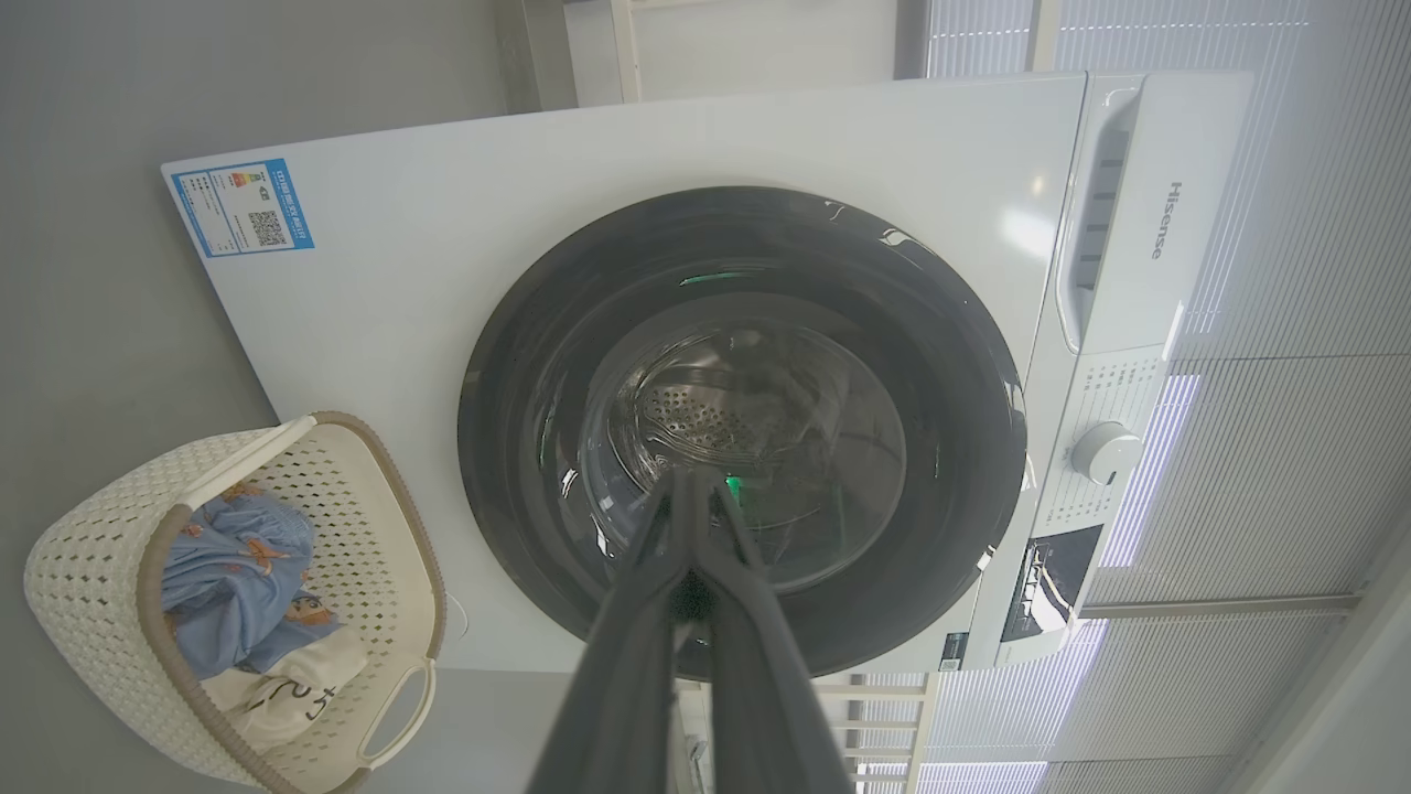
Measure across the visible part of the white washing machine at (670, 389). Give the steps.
Real span ≈ 79.7 cm
Endpoints: (278, 411), (1165, 362)
Span in the image = √((1165 − 278)² + (411 − 362)²) = 888 px
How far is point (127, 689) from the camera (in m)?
0.335
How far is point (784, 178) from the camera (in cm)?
37.7
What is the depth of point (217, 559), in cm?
39.2
